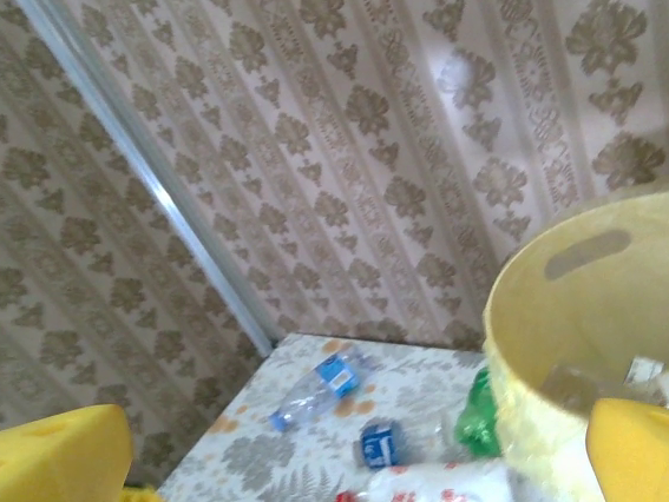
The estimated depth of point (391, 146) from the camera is 62 cm.
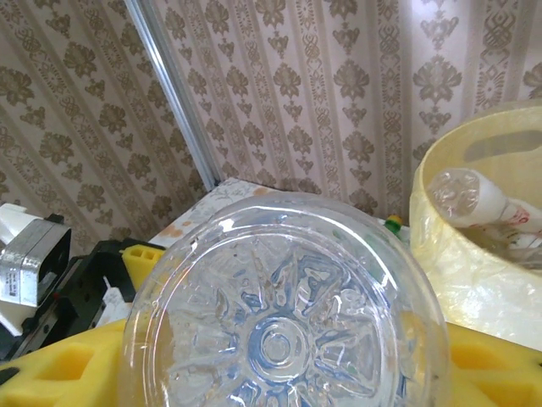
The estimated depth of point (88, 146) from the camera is 75 cm.
